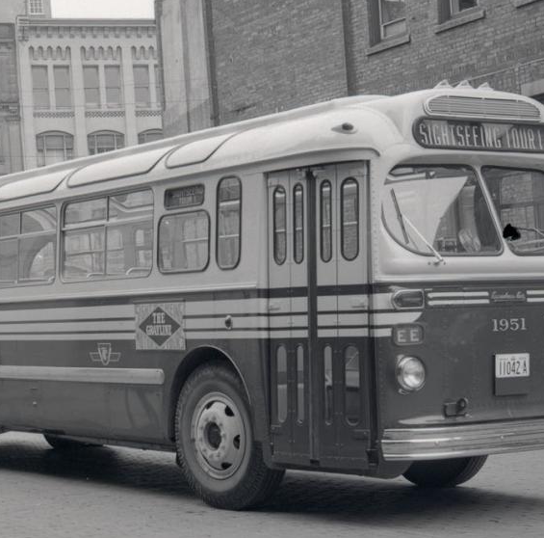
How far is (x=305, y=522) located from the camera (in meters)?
10.7

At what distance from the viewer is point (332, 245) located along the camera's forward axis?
1066cm

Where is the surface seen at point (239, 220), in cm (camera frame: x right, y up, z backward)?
(-25, 37, -1148)

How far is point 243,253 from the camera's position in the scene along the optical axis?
11.4 m

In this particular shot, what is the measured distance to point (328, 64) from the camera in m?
28.9

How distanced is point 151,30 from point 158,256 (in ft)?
211

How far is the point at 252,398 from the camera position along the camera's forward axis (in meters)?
11.1

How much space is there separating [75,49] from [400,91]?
50738 mm

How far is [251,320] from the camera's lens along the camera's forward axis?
441 inches

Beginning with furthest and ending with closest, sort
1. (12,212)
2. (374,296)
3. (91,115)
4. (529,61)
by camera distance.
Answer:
(91,115) > (529,61) > (12,212) > (374,296)

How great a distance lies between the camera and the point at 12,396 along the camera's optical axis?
48.3ft

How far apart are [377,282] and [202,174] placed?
218cm

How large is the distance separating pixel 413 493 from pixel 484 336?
6.78 feet

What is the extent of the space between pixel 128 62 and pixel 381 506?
2575 inches

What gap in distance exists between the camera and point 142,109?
7533 cm

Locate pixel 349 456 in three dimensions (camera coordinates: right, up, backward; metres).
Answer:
(0.53, -1.30, -10.39)

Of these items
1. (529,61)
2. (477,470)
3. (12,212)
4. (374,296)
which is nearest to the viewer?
(374,296)

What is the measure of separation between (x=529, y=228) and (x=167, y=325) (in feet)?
9.98

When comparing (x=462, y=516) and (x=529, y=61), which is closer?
(x=462, y=516)

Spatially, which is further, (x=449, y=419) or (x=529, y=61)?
(x=529, y=61)

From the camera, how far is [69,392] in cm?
1373

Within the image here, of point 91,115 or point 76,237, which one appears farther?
point 91,115

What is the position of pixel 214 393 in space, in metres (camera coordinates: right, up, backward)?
(-0.45, -0.97, -11.66)
